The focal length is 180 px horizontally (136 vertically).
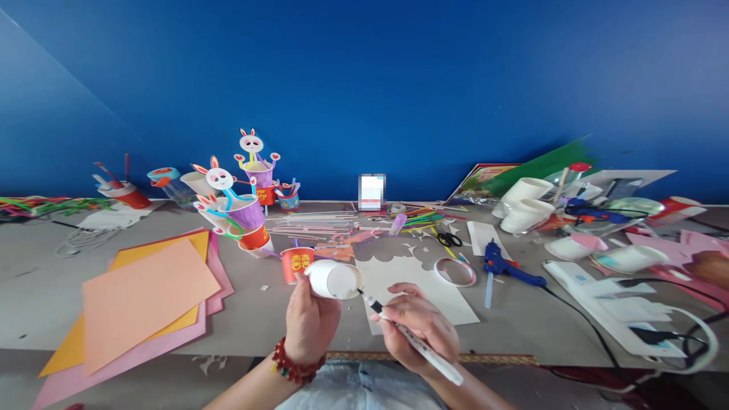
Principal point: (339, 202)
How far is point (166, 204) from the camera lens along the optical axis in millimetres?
622

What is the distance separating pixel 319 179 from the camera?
71.6cm

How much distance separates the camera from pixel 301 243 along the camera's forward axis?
482mm

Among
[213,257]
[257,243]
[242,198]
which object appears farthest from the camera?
[213,257]

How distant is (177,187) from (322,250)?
491 mm

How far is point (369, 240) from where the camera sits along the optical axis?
0.495m

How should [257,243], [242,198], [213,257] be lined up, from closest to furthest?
[242,198] → [257,243] → [213,257]

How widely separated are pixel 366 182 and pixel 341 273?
0.380 m

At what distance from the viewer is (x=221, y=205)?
0.338 m

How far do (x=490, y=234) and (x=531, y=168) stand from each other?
0.859ft

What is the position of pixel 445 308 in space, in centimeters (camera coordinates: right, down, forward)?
(21.2, 28.2, 35.7)

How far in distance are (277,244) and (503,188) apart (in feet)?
2.377

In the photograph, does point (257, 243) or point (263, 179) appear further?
point (263, 179)

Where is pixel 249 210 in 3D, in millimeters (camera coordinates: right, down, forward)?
(-170, 18, 334)

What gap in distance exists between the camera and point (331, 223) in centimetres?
54.3

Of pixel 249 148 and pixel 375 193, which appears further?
pixel 375 193

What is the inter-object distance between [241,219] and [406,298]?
0.316m

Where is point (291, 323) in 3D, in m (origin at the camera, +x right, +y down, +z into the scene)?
(-0.063, 0.209, 0.231)

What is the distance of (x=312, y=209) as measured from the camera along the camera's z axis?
601mm

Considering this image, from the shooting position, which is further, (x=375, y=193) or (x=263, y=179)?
(x=375, y=193)

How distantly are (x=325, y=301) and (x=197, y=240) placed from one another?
441 millimetres

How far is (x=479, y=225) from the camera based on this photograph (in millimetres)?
522

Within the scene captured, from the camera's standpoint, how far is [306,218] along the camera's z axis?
22.17 inches
